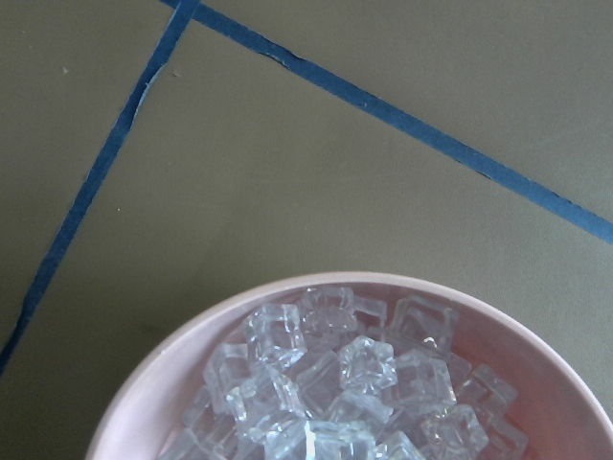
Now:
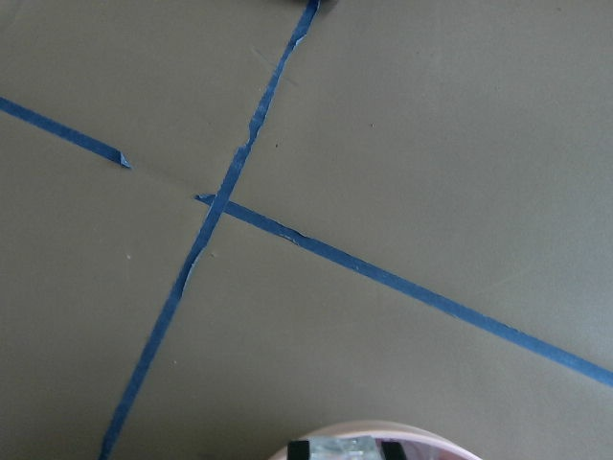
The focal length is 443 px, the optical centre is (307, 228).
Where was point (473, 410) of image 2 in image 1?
[500, 301]
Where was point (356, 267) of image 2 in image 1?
[364, 104]
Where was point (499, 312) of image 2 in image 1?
[549, 177]
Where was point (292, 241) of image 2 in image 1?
[281, 62]
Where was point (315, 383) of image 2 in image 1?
[297, 251]
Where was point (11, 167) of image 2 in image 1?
out of view
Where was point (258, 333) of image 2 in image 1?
[227, 182]
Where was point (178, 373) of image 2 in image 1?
[122, 224]
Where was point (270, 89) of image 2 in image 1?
out of view
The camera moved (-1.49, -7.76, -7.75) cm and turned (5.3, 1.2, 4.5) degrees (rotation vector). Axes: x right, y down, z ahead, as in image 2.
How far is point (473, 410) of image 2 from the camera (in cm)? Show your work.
Same point in image 1: (500, 301)
Lens distortion: small
With the camera's turn undone = (500, 301) rotated by (-5.3, -1.2, -4.5) degrees = (499, 328)
Shift in y = 328 − 410 = -82 px
Pixels from centre = 328 − 228 = 100 px
Depth = (focal length × move down − pixels from centre × move ahead) ÷ shift = (443 × (-7.76) − 100 × (-7.75)) ÷ (-82) = (-3437.68 − (-775)) ÷ (-82) = -2662.68 ÷ (-82) = 32.5 cm
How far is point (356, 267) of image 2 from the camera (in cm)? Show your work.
Same point in image 1: (364, 104)
Lens distortion: small
With the camera's turn undone = (364, 104) rotated by (-5.3, -1.2, -4.5) degrees = (345, 144)
Shift in y = 144 − 267 = -123 px
Pixels from centre = 144 − 228 = -84 px
Depth = (focal length × move down − pixels from centre × move ahead) ÷ shift = (443 × (-7.76) − (-84) × (-7.75)) ÷ (-123) = (-3437.68 − 651) ÷ (-123) = -4088.68 ÷ (-123) = 33.2 cm
